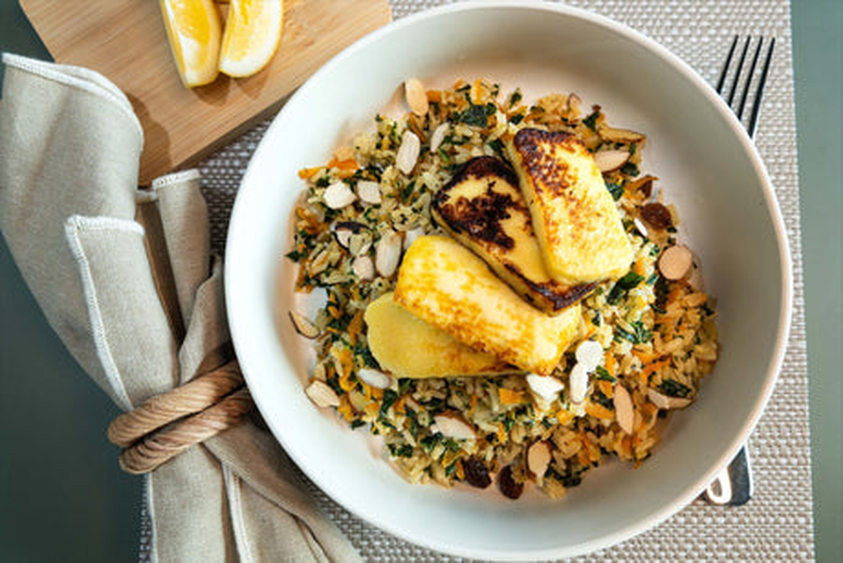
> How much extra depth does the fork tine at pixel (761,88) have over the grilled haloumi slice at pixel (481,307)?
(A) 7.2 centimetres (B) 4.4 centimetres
A
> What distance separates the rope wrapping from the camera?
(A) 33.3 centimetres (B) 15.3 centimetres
A
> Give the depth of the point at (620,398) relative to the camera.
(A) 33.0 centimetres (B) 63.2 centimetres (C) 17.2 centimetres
A
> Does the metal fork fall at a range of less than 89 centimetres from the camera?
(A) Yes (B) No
A
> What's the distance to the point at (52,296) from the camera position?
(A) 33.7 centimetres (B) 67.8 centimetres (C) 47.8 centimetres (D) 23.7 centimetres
A
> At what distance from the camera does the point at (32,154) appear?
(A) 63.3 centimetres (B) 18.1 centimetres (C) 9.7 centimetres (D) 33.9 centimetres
D
